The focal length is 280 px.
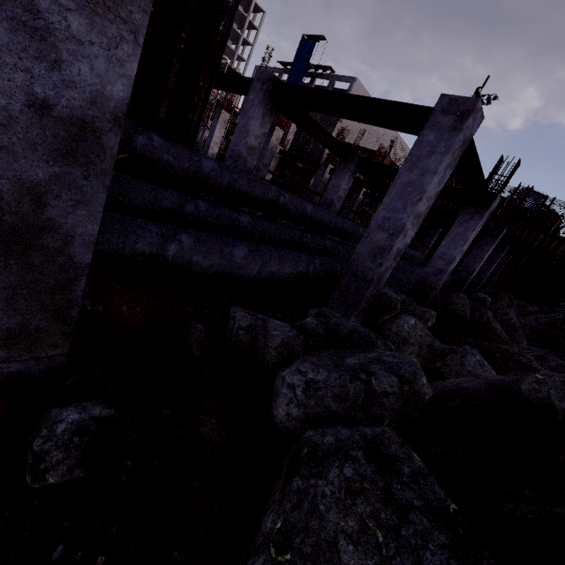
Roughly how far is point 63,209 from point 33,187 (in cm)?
16

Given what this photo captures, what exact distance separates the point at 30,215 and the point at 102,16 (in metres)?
1.02

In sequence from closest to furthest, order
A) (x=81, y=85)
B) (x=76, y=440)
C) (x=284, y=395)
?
1. (x=81, y=85)
2. (x=76, y=440)
3. (x=284, y=395)

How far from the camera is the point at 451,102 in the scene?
4.45 metres

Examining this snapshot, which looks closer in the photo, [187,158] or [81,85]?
[81,85]

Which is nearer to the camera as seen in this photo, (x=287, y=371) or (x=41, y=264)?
(x=41, y=264)

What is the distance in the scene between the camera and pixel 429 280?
9086mm

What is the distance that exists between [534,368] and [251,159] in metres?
22.2

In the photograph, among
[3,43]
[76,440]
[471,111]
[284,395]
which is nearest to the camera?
[3,43]

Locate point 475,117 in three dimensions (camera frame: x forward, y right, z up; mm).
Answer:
(4422, 3019, 2577)

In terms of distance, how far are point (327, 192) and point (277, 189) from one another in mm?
5558

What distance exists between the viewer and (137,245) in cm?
335

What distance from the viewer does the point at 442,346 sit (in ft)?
17.7

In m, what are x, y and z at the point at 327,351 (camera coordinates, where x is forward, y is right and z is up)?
(2.66, 0.43, -0.65)

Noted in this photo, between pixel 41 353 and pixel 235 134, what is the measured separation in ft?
24.6

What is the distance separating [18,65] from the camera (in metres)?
1.21

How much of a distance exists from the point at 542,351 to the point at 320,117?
142 ft

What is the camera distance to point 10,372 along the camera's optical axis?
1.83 meters

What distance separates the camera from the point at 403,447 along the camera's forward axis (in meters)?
1.61

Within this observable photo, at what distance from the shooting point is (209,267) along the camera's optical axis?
4.21 meters

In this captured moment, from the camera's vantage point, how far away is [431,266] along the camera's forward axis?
907cm

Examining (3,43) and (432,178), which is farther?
(432,178)

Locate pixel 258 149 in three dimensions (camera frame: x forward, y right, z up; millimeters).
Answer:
(7965, -684, 3746)
